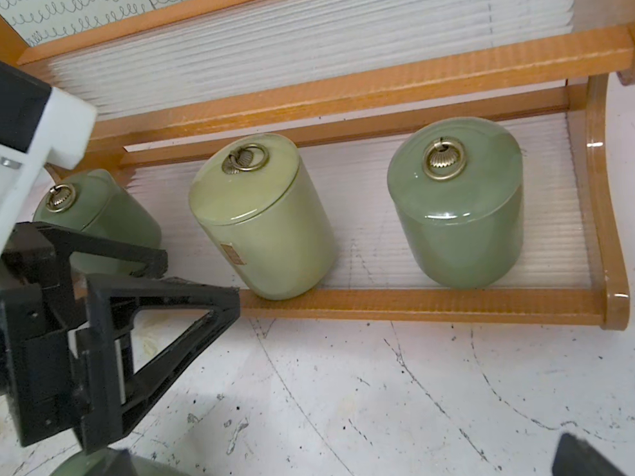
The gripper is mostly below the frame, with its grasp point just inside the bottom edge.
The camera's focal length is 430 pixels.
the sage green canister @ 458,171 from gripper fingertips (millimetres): 165
